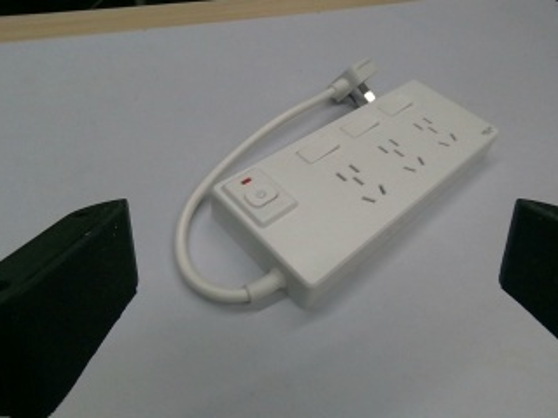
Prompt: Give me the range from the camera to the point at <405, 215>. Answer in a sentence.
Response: In this image, the depth of the point at <405, 215> is roughly 22.8 centimeters.

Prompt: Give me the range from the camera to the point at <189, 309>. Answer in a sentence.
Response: In this image, the depth of the point at <189, 309> is roughly 20.1 centimeters.

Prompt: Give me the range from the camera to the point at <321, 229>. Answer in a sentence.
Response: In this image, the depth of the point at <321, 229> is roughly 21.0 centimeters.

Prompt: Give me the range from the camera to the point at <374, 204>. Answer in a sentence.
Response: In this image, the depth of the point at <374, 204> is roughly 22.4 centimeters.

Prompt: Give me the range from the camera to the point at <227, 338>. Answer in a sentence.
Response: In this image, the depth of the point at <227, 338> is roughly 19.3 centimeters.

